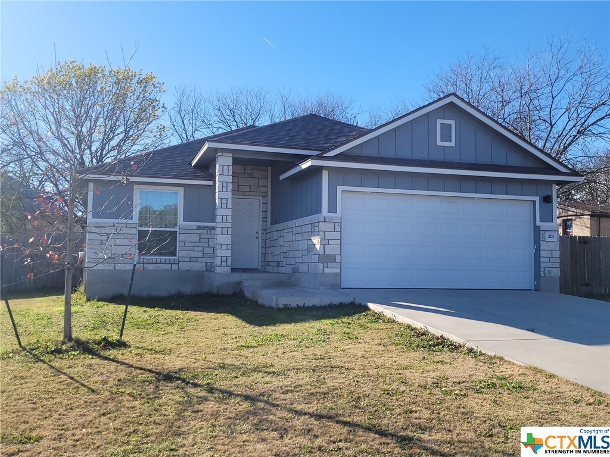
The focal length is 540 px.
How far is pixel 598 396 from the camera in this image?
523 centimetres

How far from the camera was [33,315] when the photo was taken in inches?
447

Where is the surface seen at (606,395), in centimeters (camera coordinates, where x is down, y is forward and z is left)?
(162, 525, -292)

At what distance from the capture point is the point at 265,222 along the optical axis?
15773mm

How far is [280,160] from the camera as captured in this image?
13.7 meters

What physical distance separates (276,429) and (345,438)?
586mm

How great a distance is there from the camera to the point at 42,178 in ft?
61.8

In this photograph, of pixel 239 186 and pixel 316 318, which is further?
pixel 239 186

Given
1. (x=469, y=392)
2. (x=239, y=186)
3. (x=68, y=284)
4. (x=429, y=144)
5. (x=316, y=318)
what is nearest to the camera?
(x=469, y=392)

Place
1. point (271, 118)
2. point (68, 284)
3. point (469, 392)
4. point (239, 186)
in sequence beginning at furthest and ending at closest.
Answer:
point (271, 118) > point (239, 186) > point (68, 284) > point (469, 392)

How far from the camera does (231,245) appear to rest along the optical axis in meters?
14.9

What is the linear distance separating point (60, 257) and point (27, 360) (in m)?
1.38

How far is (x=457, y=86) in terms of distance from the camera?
27250mm

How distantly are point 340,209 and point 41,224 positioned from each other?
20.5ft

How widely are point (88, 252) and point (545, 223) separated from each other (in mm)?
11296

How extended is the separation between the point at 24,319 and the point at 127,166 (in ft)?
16.7

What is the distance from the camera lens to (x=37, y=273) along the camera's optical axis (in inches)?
753

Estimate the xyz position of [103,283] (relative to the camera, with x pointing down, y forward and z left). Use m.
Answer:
(1.40, 13.74, 5.11)

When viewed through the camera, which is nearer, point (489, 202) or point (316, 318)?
point (316, 318)

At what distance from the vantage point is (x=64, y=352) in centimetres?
705

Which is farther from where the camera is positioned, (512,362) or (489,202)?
(489,202)

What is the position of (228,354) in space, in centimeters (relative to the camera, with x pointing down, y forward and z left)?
(162, 694, 98)

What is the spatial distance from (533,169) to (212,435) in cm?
1104
